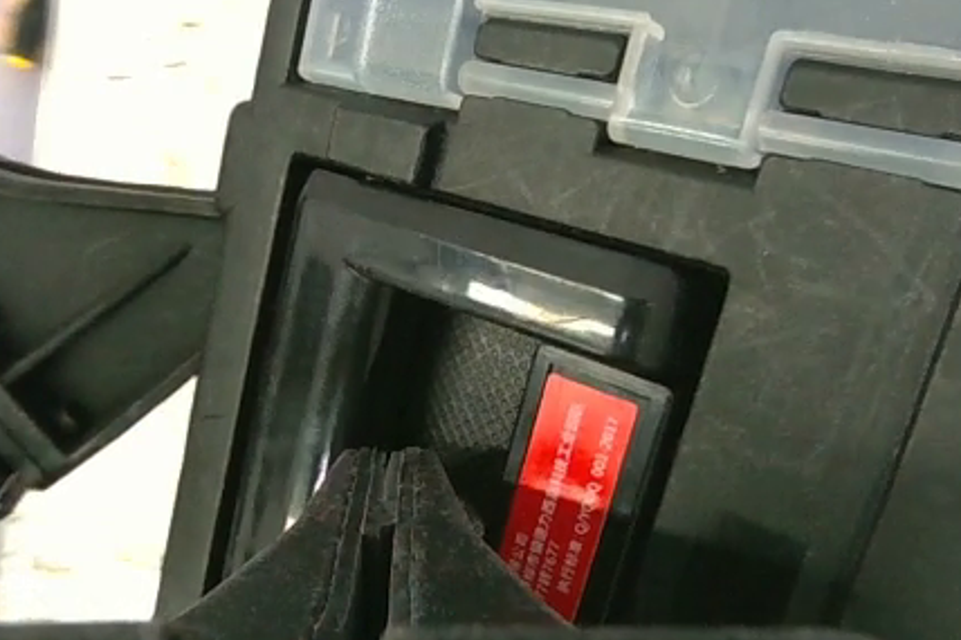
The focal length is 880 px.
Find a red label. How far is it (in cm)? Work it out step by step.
Position in the image: (582, 434)
Endpoints: (519, 484), (608, 510)
Span in the image = √((608 - 519)² + (510 - 484)²) = 93 px
True span ≈ 1.4 cm
Depth = focal length · true span / span in the image = 880 · 1.4 / 93 = 13.2 cm
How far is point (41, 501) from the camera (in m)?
0.566
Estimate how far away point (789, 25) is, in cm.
10.7
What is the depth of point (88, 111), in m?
0.522
